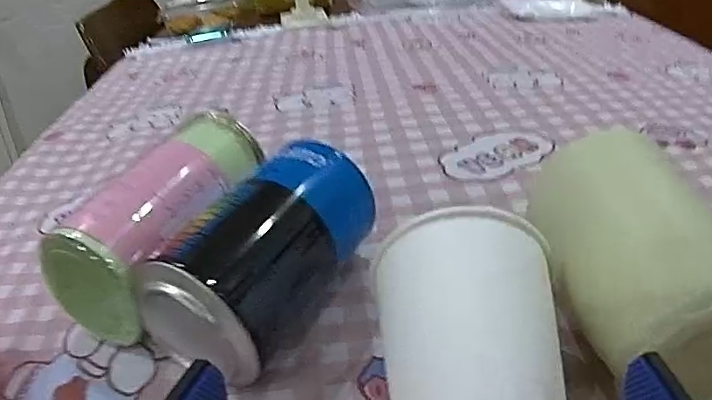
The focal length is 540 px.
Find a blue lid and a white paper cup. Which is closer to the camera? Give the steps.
Blue lid: at (309, 170), depth ≈ 24.0 cm
White paper cup: at (463, 292), depth ≈ 17.1 cm
Comparison: 17.1 < 24.0
Closer: white paper cup
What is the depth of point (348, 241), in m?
0.246
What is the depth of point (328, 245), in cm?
23.0
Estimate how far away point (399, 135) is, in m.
0.417
